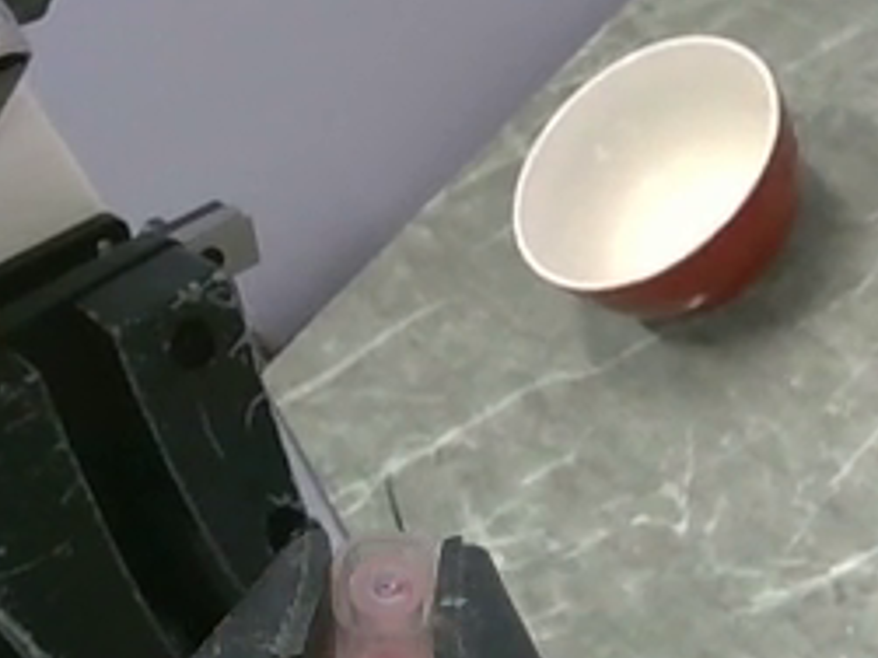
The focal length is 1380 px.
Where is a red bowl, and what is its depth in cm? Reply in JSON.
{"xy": [659, 180], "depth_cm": 57.2}
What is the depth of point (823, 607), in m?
0.47
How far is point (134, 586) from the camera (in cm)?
19.3
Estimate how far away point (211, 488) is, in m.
0.20
